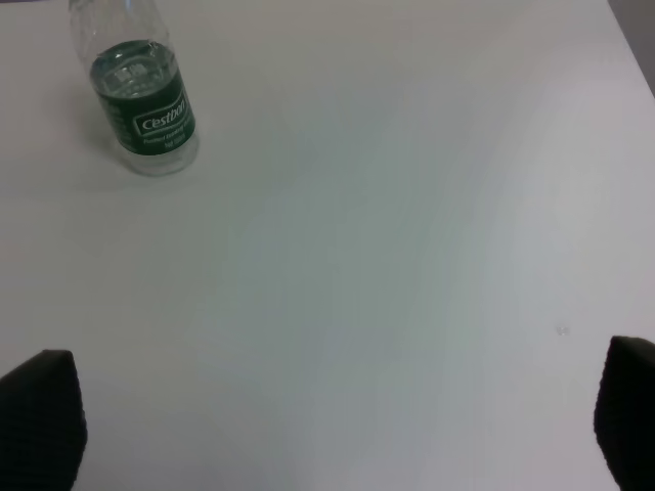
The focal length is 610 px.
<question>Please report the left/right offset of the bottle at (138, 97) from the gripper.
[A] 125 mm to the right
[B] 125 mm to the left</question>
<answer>B</answer>
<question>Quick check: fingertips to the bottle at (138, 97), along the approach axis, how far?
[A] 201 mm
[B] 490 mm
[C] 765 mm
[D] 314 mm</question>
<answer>D</answer>
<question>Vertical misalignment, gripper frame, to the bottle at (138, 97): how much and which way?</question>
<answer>11 mm up</answer>
